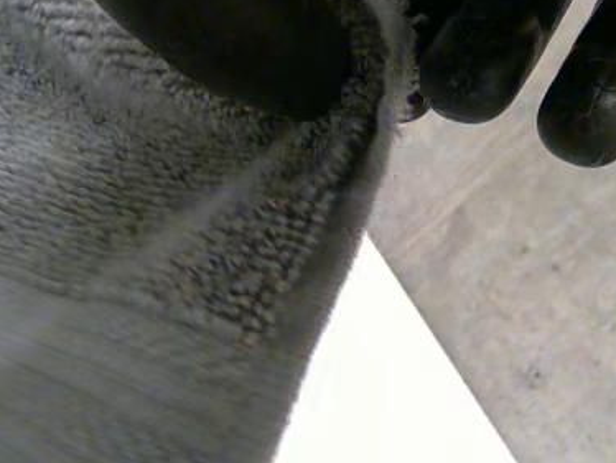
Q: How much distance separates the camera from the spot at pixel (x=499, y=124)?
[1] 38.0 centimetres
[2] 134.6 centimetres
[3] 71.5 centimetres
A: 3
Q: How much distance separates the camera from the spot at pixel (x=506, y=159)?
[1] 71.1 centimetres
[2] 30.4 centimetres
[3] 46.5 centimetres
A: 1
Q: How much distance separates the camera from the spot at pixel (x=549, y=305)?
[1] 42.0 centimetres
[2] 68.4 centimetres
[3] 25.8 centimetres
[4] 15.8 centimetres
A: 2
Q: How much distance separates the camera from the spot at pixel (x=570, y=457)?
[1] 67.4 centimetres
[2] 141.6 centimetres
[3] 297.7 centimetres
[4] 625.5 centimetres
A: 1
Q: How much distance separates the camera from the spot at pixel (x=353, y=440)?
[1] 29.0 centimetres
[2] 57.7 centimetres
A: 2
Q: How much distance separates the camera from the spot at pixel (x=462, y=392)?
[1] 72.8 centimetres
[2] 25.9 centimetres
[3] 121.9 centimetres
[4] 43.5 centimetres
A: 1
